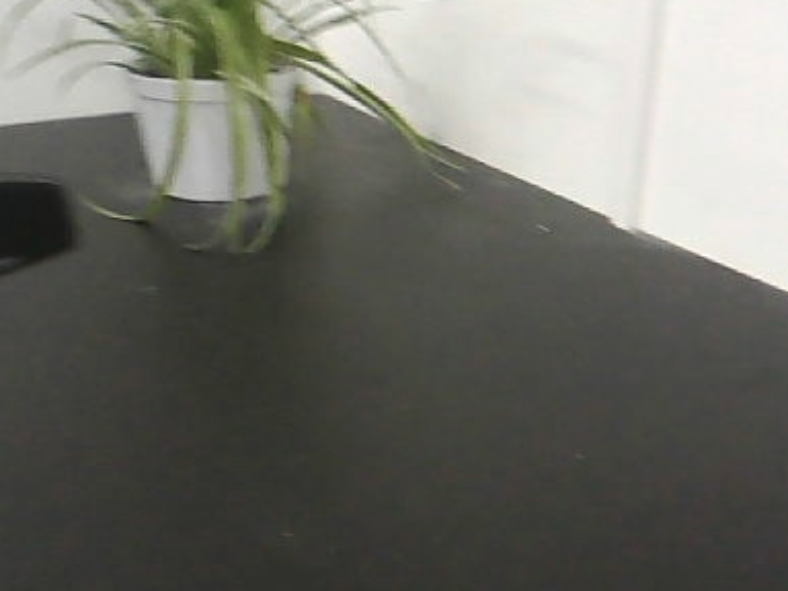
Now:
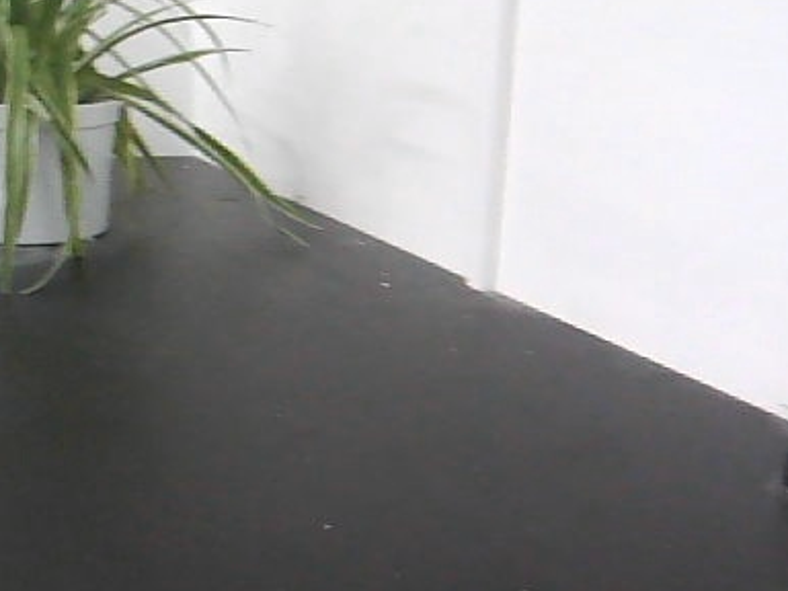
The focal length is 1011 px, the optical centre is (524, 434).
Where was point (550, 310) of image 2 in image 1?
[695, 248]
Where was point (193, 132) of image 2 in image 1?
[354, 87]
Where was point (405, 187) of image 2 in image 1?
[549, 133]
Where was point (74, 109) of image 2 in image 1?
[267, 79]
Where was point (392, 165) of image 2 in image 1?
[536, 112]
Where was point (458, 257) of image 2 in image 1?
[601, 197]
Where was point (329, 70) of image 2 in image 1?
[471, 22]
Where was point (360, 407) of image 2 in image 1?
[562, 349]
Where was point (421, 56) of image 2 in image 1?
[568, 14]
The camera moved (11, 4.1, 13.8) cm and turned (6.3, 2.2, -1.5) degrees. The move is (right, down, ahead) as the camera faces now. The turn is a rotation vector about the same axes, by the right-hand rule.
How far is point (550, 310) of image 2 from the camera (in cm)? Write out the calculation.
Match in image 1: (695, 248)
Lens distortion: small
Corrected for the turn = (695, 248) rotated by (-6.3, -2.2, 1.5) degrees = (656, 366)
Disparity in x = 656 - 550 = 106 px
Pixels from centre = 656 - 524 = 132 px
Depth = (focal length · move right - pixels from centre · move ahead) / disparity = (1011 · 11 - 132 · 13.8) / 106 = (11121 - 1821.6) / 106 = 9299.4 / 106 = 87.7 cm
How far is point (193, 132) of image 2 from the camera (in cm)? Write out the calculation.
Match in image 1: (354, 87)
Lens distortion: small
Corrected for the turn = (354, 87) rotated by (-6.3, -2.2, 1.5) degrees = (327, 201)
Disparity in x = 327 - 193 = 134 px
Pixels from centre = 327 - 524 = -197 px
Depth = (focal length · move right - pixels from centre · move ahead) / disparity = (1011 · 11 - (-197) · 13.8) / 134 = (11121 - (-2718.6)) / 134 = 13839.6 / 134 = 103.3 cm
